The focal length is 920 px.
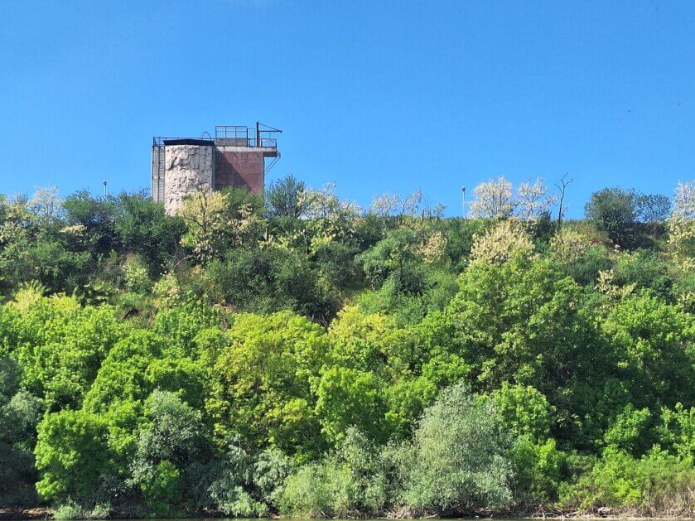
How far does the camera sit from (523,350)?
6123cm

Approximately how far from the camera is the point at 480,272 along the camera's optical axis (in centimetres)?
6501

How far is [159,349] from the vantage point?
6112 cm

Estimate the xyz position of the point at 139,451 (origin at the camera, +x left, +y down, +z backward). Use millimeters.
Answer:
(12167, 11158, -53582)

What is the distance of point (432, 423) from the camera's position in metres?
52.5

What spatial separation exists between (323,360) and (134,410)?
40.0 feet

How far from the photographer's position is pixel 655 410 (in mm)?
62187

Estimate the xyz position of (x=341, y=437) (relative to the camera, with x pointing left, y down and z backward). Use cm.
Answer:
(34, 1053, -5420)

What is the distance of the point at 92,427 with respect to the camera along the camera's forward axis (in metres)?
53.4

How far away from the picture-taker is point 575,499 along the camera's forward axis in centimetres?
5367

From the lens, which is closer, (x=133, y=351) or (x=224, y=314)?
(x=133, y=351)

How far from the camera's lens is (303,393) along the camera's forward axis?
57.9m

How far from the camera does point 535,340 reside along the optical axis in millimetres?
61693

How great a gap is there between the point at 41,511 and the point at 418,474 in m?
23.0

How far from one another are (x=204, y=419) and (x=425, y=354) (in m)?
15.7

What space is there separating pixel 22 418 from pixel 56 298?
24962mm

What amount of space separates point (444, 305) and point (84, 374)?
2998 cm

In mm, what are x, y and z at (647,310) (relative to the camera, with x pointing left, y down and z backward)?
(-21629, 3590, -65700)

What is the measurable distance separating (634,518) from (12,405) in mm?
36320

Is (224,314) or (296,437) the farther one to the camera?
(224,314)

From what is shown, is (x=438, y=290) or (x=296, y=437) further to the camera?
(x=438, y=290)
